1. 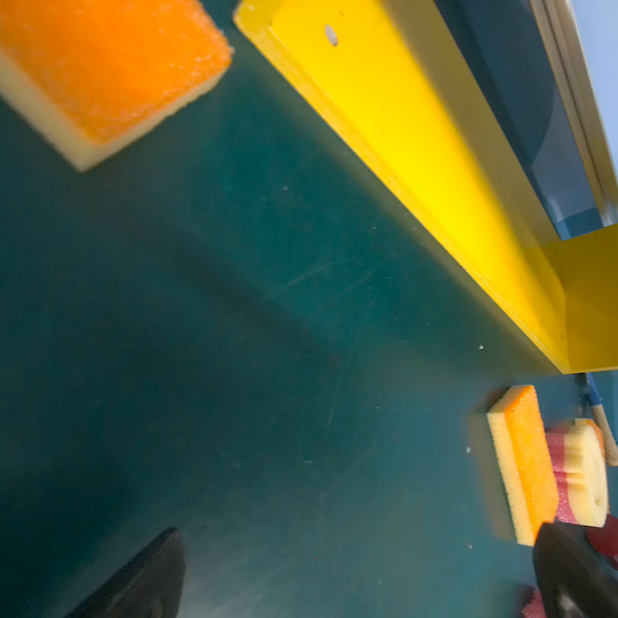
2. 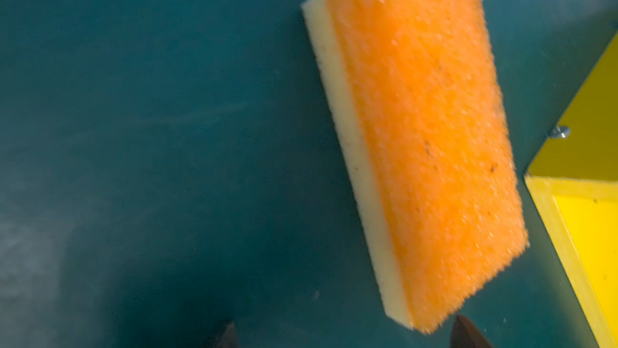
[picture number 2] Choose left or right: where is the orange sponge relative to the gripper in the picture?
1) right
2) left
1
